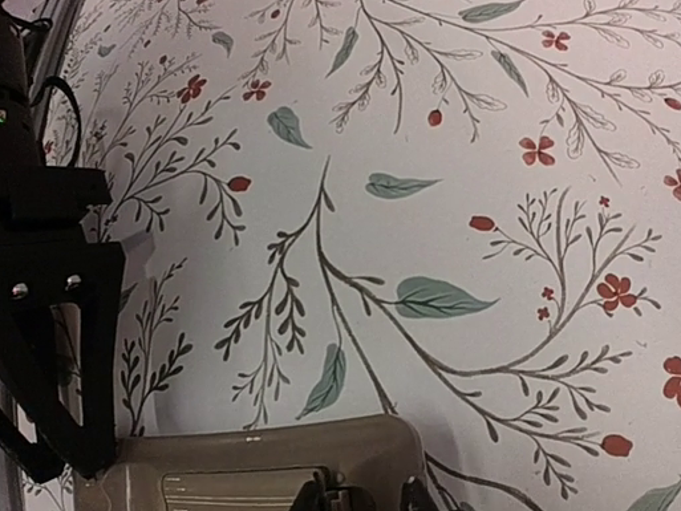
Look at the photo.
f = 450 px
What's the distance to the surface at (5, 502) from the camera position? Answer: 0.171 m or so.
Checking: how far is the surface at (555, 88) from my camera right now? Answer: 0.157 m or so.
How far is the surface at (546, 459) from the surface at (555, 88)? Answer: Somewhere around 0.135 m.
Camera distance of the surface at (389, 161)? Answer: The surface at (389, 161) sits about 0.166 m away.
